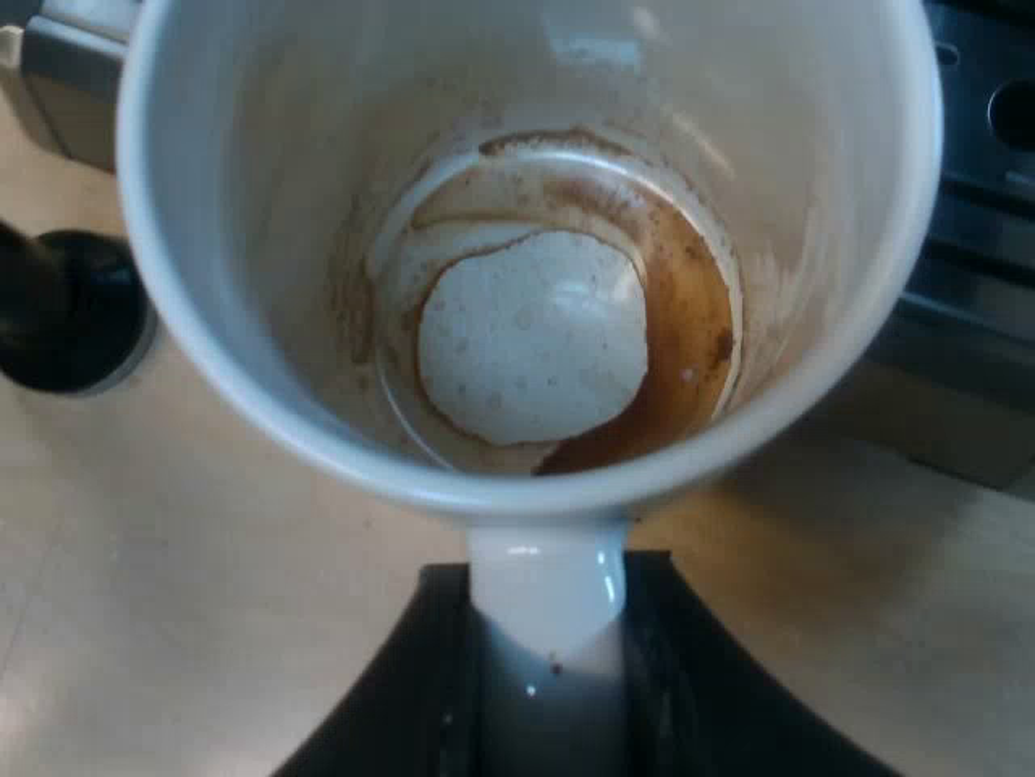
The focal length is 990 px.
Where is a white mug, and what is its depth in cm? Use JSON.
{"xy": [282, 125], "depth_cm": 12.9}
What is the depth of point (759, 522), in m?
0.276
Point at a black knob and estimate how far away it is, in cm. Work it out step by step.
Position in the image: (76, 316)
Edges: (77, 232), (77, 392)
Apparent size = 392 - 232 = 160 px
Real size ~ 5.1 cm
Distance = focal length * real size / apparent size = 990 * 5.1 / 160 = 31.6 cm
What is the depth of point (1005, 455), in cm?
24.5
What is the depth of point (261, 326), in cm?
12.3
